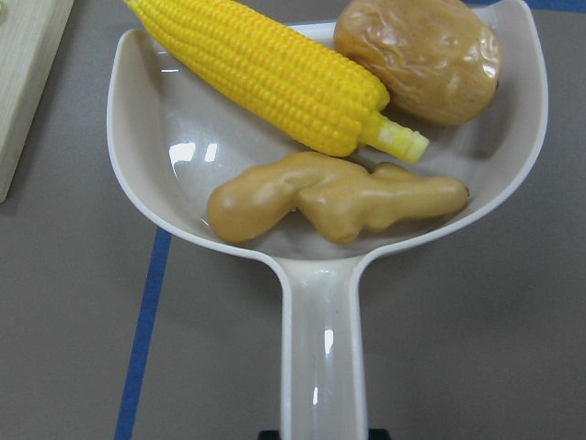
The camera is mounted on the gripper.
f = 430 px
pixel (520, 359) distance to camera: 23 cm
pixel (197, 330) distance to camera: 25 cm
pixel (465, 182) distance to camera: 22 cm
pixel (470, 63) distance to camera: 20 cm
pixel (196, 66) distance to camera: 23 cm
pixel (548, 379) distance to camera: 23 cm
